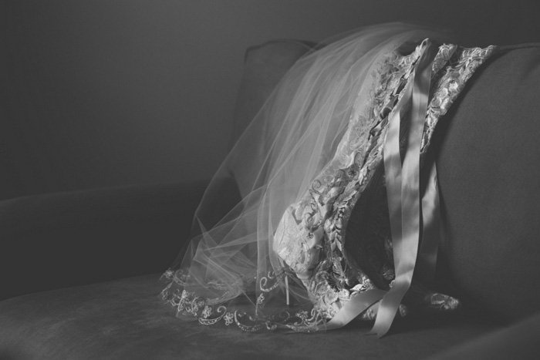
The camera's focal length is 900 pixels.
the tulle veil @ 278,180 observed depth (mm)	1528
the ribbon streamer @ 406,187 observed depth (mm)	1381
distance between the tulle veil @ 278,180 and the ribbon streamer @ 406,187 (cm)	24.3
